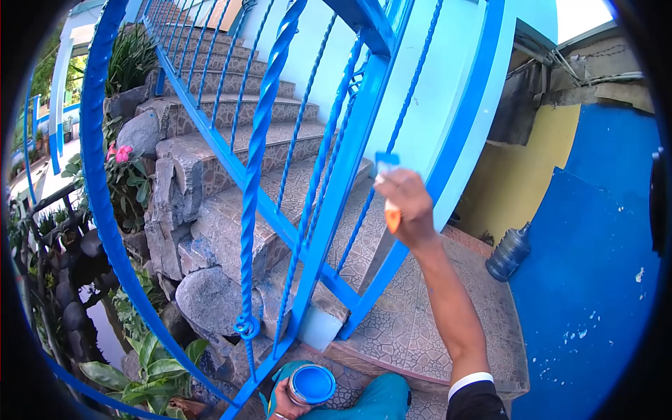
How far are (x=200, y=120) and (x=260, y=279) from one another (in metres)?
0.595

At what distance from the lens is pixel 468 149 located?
1395 millimetres

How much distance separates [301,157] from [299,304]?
35.31 inches

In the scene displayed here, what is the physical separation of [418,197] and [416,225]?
0.044 meters

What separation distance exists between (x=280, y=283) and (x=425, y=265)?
1.663 ft

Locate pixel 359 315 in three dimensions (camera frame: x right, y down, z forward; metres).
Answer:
(0.067, 0.353, 0.613)

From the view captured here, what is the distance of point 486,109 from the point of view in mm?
1260

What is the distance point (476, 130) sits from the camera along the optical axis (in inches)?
52.48

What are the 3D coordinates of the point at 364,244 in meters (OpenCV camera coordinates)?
(0.123, 0.194, 1.005)

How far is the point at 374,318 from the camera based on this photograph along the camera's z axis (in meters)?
0.822

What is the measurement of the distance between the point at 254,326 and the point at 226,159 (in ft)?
1.669

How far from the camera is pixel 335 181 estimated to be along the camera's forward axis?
1.362 feet

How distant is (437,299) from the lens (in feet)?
1.067

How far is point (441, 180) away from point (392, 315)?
715 mm

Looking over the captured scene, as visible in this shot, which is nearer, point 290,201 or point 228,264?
point 228,264

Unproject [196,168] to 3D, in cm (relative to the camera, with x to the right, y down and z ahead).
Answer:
(-46.6, -11.5, 59.0)

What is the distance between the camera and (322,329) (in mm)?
666

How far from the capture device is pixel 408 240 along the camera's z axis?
333 millimetres

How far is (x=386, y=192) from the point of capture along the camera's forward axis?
13.16 inches
